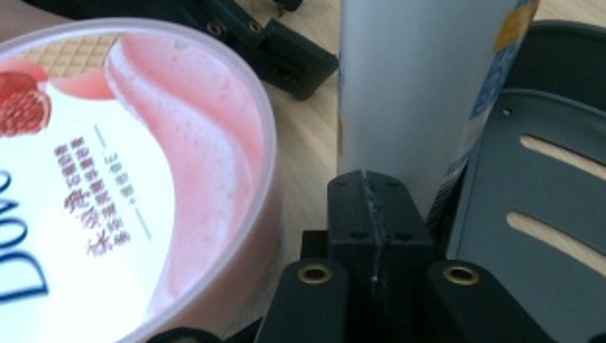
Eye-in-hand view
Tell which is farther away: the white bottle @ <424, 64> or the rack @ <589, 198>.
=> the rack
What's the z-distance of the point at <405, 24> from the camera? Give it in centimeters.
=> approximately 8.7 centimeters
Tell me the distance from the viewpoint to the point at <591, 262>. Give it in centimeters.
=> approximately 14.6 centimeters
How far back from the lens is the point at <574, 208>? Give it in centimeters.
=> approximately 15.8 centimeters
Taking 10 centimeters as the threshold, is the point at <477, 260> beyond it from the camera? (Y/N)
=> Y
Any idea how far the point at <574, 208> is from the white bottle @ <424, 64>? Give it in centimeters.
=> approximately 10.9 centimeters
